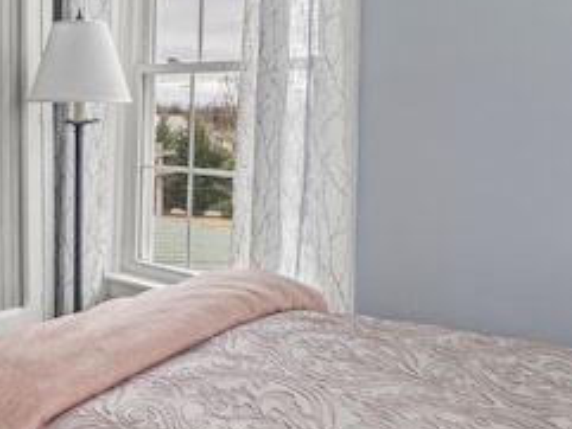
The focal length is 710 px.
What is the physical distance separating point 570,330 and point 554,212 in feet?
0.98

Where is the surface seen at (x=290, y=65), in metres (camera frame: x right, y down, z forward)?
(0.00, -0.48, 2.29)

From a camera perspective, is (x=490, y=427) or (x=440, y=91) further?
(x=440, y=91)

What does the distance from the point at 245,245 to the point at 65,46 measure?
90cm

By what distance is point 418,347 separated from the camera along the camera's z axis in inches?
65.3

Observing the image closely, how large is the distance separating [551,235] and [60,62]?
150 centimetres

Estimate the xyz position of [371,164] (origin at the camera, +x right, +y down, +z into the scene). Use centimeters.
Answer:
(24, -16, 230)

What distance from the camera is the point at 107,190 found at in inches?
115

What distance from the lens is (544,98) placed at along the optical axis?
2.03 meters

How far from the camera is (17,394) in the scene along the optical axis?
1182 mm

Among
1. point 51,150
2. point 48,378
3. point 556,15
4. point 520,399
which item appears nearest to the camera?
point 48,378

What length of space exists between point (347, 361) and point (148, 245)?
1.63 meters

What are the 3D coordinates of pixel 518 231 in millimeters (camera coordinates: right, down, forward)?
(582, 31, 2102)

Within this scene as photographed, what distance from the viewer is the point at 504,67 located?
2076 millimetres

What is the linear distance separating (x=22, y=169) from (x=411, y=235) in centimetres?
140

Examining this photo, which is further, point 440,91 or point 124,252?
point 124,252

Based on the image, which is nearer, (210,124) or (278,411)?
(278,411)

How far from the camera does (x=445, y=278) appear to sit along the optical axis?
2226mm

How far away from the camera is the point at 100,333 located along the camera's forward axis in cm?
138

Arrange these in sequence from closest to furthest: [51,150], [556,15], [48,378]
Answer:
1. [48,378]
2. [556,15]
3. [51,150]

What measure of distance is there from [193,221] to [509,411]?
170 cm

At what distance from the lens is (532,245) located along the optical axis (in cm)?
209

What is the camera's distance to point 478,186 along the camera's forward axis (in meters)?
2.15
